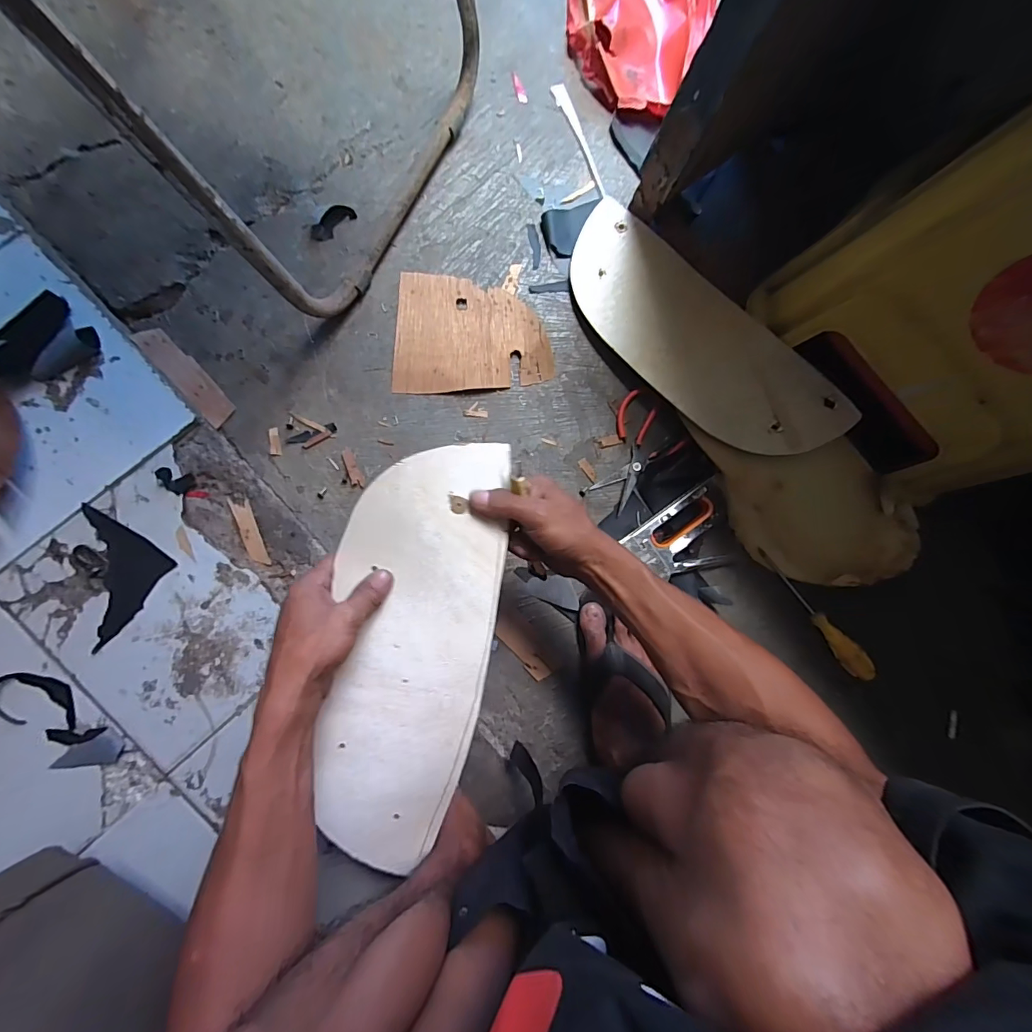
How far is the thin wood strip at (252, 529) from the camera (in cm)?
56.6
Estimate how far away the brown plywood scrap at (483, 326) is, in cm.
60.3
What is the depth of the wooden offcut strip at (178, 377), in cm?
56.7
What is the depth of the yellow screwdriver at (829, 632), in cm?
61.9
